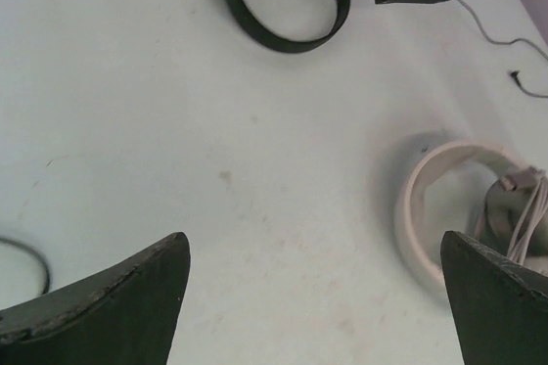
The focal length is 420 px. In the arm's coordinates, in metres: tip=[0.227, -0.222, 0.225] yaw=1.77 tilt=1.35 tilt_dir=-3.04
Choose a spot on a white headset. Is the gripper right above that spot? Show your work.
White headset: at (525, 220)
Going straight down, the gripper lands at: (209, 325)
Error right in the picture ≈ 0.268 m
Error up in the picture ≈ 0.098 m
Picture right, in the arm's axes = (cos(yaw), sin(yaw)) = (cos(1.77), sin(1.77)) = (-0.198, 0.980)
Picture up, in the arm's axes = (-sin(yaw), cos(yaw)) = (-0.980, -0.198)
Move = error right * picture right + error up * picture up = 0.268 * (-0.198, 0.980) + 0.098 * (-0.980, -0.198) = (-0.149, 0.243) m
Target = tip + move = (0.227, -0.222) + (-0.149, 0.243) = (0.078, 0.021) m
Length of the move = sqrt((-0.149)^2 + 0.243^2) = 0.285 m
Lined up (within 0.02 m)? 0.285 >= 0.02, so no
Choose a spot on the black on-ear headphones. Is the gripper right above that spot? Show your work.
Black on-ear headphones: at (281, 44)
Going straight down, the gripper lands at: (209, 325)
Error right in the picture ≈ 0.039 m
Error up in the picture ≈ 0.289 m
Picture right, in the arm's axes = (cos(yaw), sin(yaw)) = (cos(1.77), sin(1.77)) = (-0.198, 0.980)
Picture up, in the arm's axes = (-sin(yaw), cos(yaw)) = (-0.980, -0.198)
Move = error right * picture right + error up * picture up = 0.039 * (-0.198, 0.980) + 0.289 * (-0.980, -0.198) = (-0.291, -0.019) m
Target = tip + move = (0.227, -0.222) + (-0.291, -0.019) = (-0.064, -0.241) m
Length of the move = sqrt((-0.291)^2 + (-0.019)^2) = 0.292 m
Lined up (within 0.02 m)? 0.292 >= 0.02, so no
